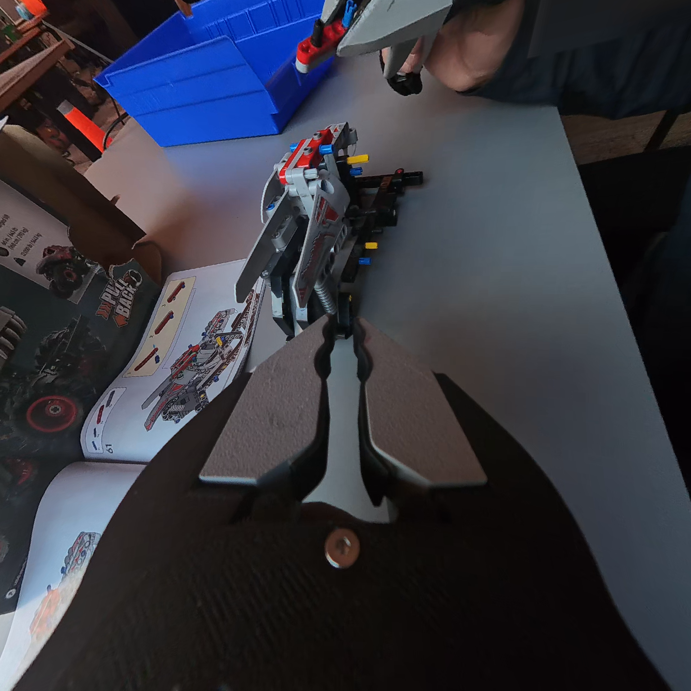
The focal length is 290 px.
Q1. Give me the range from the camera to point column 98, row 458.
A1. roughly 225 mm

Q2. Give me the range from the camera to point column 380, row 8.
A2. roughly 143 mm

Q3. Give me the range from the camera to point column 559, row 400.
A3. roughly 155 mm

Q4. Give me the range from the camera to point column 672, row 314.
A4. roughly 156 mm

